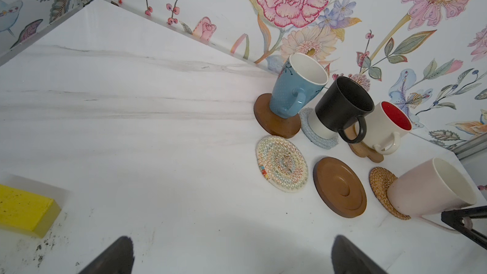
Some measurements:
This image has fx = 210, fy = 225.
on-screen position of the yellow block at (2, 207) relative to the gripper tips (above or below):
above
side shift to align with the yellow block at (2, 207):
21.0 cm to the left
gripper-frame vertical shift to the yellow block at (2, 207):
5.4 cm down
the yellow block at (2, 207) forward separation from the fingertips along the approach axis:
7.6 cm
